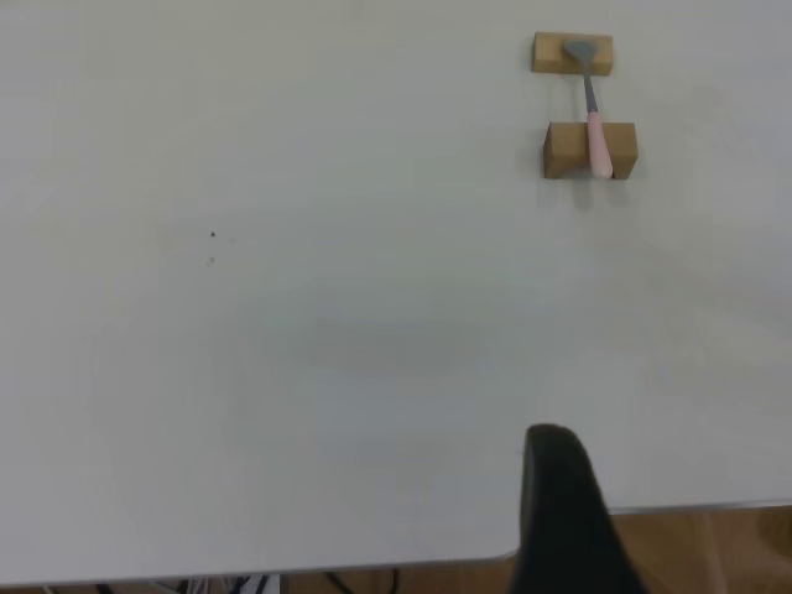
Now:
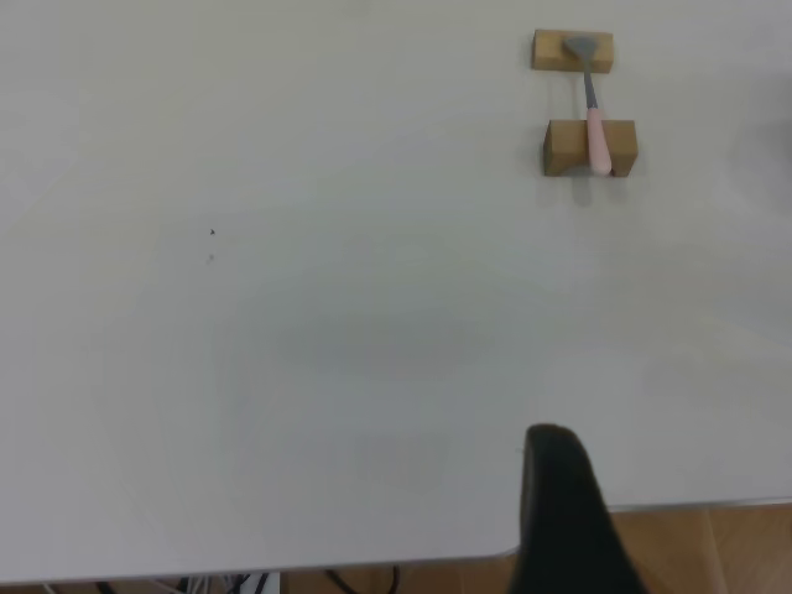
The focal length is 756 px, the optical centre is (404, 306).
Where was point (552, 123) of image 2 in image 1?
[552, 125]
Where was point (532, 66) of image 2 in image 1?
[532, 68]
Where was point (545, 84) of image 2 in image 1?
[545, 87]
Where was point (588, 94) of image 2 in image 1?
[588, 97]
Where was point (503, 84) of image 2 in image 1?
[503, 87]
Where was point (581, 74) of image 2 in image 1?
[580, 77]
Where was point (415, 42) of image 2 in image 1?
[415, 46]
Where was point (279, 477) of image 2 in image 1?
[279, 479]
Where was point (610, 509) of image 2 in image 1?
[611, 511]
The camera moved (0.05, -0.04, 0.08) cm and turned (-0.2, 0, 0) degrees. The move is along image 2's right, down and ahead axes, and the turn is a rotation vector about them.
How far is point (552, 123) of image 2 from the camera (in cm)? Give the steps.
Same point in image 1: (552, 125)
Lens distortion: small
Without the rotation = (552, 125) rotated by (0.2, 0, 0) degrees = (552, 122)
Shift in y = 122 − 123 = -1 px, too small to triangulate
Depth by eye ≈ 54.3 cm
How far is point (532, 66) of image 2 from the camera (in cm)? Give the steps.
Same point in image 1: (532, 68)
Lens distortion: small
Without the rotation = (532, 68) rotated by (0.2, 0, 0) degrees = (532, 65)
Shift in y = 65 − 66 = -1 px, too small to triangulate
Depth by eye ≈ 60.8 cm
